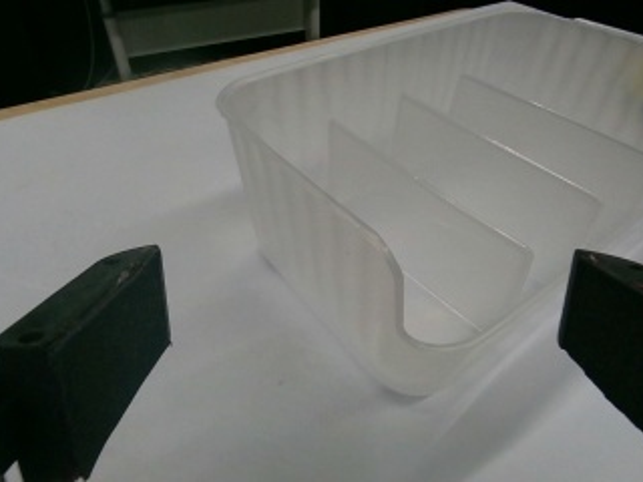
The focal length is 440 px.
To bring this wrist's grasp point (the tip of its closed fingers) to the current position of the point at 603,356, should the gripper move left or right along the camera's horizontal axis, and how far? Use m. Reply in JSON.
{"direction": "right", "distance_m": 0.045}

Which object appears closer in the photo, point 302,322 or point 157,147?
point 302,322

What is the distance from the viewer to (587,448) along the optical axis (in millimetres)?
175

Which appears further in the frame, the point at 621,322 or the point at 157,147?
the point at 157,147

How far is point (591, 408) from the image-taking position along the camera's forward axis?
186mm

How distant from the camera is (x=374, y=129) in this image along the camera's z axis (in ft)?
0.905

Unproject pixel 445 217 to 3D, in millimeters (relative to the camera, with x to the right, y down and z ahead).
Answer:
(56, -10, 198)

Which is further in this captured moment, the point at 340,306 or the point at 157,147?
the point at 157,147

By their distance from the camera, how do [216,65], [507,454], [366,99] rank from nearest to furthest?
[507,454] < [366,99] < [216,65]

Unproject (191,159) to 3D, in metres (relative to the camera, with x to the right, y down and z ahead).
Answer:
(-0.094, -0.059, 0.316)

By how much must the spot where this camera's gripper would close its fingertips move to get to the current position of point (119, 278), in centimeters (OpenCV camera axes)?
(-4.6, -0.1, -3.5)

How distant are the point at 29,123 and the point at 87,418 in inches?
14.46

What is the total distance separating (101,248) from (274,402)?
0.140 metres

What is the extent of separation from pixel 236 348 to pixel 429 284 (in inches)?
4.03

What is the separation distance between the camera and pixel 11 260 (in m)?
0.243

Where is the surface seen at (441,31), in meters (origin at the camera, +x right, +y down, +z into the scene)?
(0.073, -0.129, 0.267)

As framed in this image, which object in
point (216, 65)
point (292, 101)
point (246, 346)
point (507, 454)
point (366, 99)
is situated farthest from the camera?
point (216, 65)

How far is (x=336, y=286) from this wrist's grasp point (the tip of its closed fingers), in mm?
63

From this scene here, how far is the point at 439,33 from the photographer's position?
267 mm

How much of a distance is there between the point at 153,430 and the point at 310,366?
0.070 metres

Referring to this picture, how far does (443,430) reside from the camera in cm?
17.8

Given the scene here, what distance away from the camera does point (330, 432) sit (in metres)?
0.178

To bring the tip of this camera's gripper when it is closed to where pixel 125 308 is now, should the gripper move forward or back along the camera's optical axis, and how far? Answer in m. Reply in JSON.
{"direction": "back", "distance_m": 0.036}

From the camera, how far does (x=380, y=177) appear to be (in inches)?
8.88

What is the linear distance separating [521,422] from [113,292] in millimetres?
174

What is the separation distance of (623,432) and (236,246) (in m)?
0.205

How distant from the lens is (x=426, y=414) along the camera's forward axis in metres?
0.183
